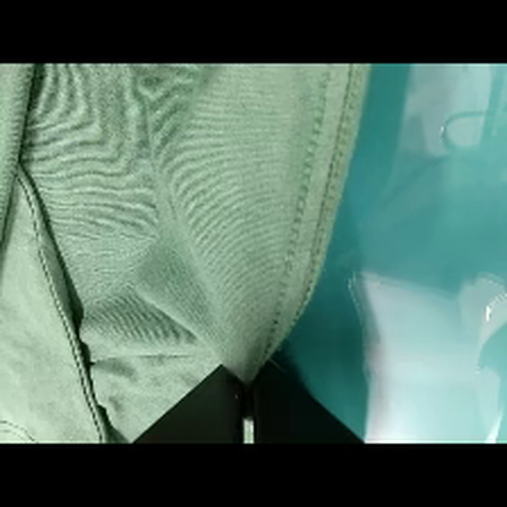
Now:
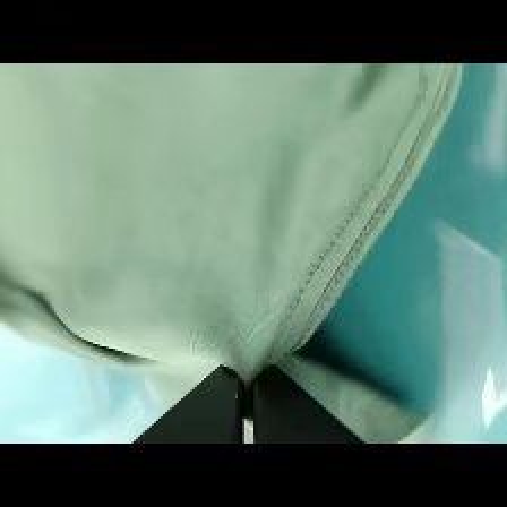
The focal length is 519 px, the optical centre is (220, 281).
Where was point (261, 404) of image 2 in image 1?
on the gripper
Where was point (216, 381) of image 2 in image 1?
on the gripper
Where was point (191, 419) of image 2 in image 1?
on the gripper
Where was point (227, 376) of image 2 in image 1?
on the gripper
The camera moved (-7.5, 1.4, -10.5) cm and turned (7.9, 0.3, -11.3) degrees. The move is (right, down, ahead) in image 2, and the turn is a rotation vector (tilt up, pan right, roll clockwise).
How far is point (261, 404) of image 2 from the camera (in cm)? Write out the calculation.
Match in image 1: it moves with the camera, so can't triangulate
Depth by eye ≈ 13.0 cm
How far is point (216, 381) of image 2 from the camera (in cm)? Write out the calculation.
Match in image 1: it moves with the camera, so can't triangulate
Depth by eye ≈ 14.1 cm
